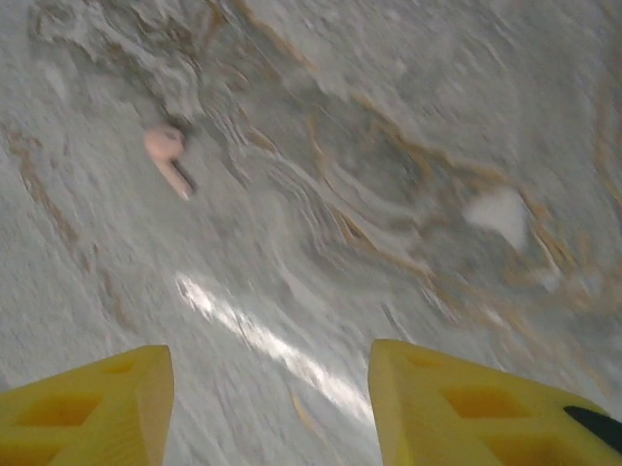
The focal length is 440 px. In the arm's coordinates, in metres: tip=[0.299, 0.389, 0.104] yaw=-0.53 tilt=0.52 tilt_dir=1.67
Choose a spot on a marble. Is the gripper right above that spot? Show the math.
Marble: at (404, 172)
Spot straight below the gripper: (336, 279)
Error right in the picture ≈ 0.026 m
Error up in the picture ≈ 0.042 m
Picture right, in the arm's axes = (cos(yaw), sin(yaw)) = (cos(-0.53), sin(-0.53)) = (0.863, -0.506)
Picture up, in the arm's axes = (-sin(yaw), cos(yaw)) = (0.506, 0.863)
Move = error right × picture right + error up × picture up = 0.026 × (0.863, -0.506) + 0.042 × (0.506, 0.863) = (0.044, 0.023) m
Target = tip + move = (0.299, 0.389) + (0.044, 0.023) = (0.343, 0.412) m
Distance to move = √(0.044² + 0.023²) = 0.050 m
Lined up (within 0.02 m)? 0.050 ≥ 0.02, so no
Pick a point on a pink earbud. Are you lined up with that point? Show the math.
Pink earbud: at (164, 142)
Spot straight below the gripper: (336, 279)
Error right in the picture ≈ -0.072 m
Error up in the picture ≈ 0.058 m
Picture right, in the arm's axes = (cos(yaw), sin(yaw)) = (cos(-0.53), sin(-0.53)) = (0.863, -0.506)
Picture up, in the arm's axes = (-sin(yaw), cos(yaw)) = (0.506, 0.863)
Move = error right × picture right + error up × picture up = -0.072 × (0.863, -0.506) + 0.058 × (0.506, 0.863) = (-0.033, 0.086) m
Target = tip + move = (0.299, 0.389) + (-0.033, 0.086) = (0.266, 0.475) m
Distance to move = √((-0.033)² + 0.086²) = 0.092 m
Lined up (within 0.02 m)? 0.092 ≥ 0.02, so no
